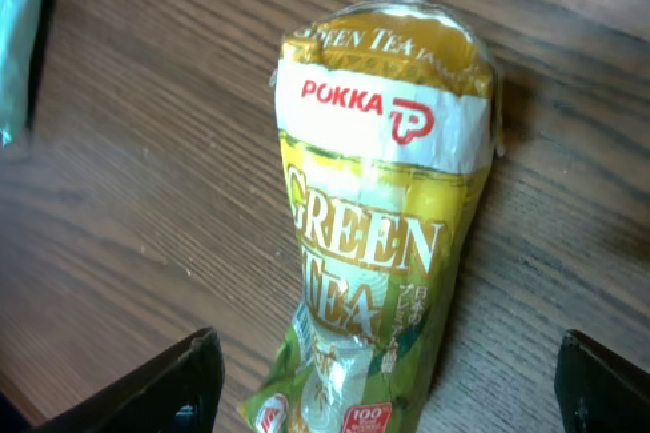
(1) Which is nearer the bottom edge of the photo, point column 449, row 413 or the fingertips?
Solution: Point column 449, row 413 is closer to the bottom edge than the fingertips.
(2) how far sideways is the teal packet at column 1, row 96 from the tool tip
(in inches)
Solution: Looks like 7.7 inches to the left.
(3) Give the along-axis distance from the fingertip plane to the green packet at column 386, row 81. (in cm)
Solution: Roughly 1.6 centimetres.
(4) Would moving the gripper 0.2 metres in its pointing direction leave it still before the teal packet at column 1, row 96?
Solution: no
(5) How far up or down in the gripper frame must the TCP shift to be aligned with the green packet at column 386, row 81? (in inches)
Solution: Move the gripper 2.2 inches up.
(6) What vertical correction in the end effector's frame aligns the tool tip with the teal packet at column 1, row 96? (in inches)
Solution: You'd move 1.1 inches up.
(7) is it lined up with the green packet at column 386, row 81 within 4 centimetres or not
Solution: no
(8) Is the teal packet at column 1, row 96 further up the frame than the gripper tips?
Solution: Yes.
